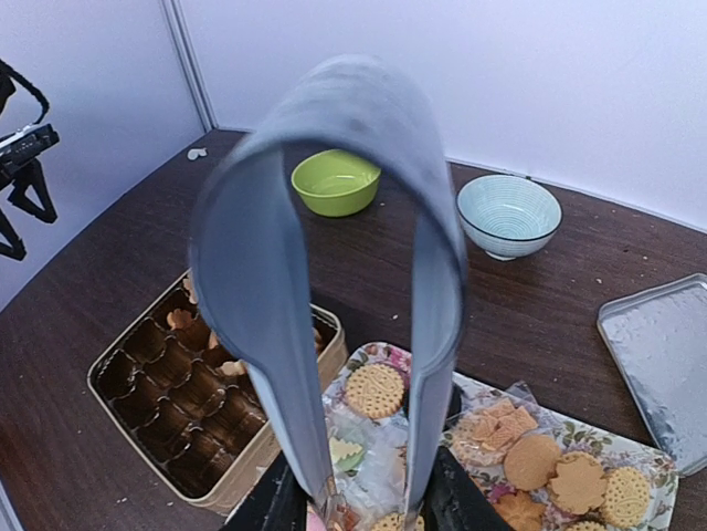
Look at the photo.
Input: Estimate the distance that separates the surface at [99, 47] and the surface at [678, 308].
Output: Close to 97.4 cm.
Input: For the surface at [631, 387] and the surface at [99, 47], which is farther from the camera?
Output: That's the surface at [99, 47].
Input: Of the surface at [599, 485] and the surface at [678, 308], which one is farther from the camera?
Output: The surface at [678, 308] is deeper.
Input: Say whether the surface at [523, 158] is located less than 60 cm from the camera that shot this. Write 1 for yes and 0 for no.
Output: 1
